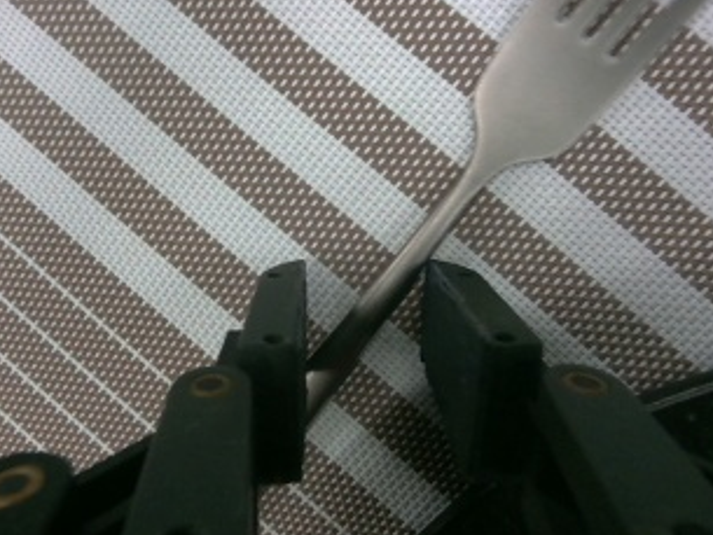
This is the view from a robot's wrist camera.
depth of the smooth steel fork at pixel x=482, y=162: 107 millimetres
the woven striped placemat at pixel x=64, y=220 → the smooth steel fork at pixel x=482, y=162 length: 101 millimetres
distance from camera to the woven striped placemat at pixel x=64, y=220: 122 millimetres
